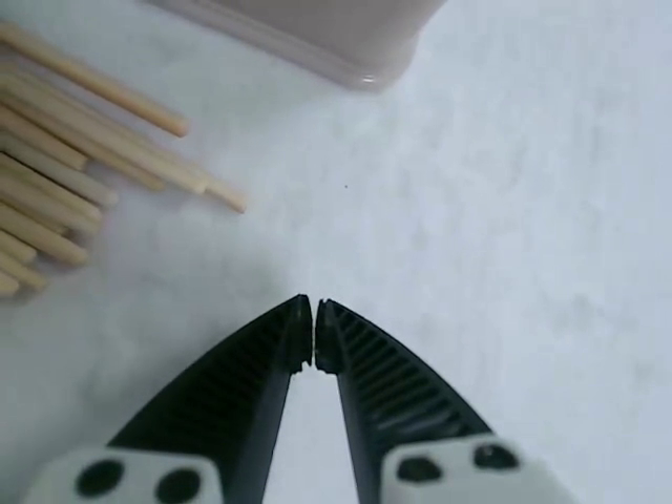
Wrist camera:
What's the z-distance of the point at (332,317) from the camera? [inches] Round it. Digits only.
5

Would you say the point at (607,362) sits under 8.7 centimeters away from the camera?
no

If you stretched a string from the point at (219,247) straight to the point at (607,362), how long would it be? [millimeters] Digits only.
171

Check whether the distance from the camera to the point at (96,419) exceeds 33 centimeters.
no

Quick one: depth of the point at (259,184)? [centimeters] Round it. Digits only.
17

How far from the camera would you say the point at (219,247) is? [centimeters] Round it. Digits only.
17

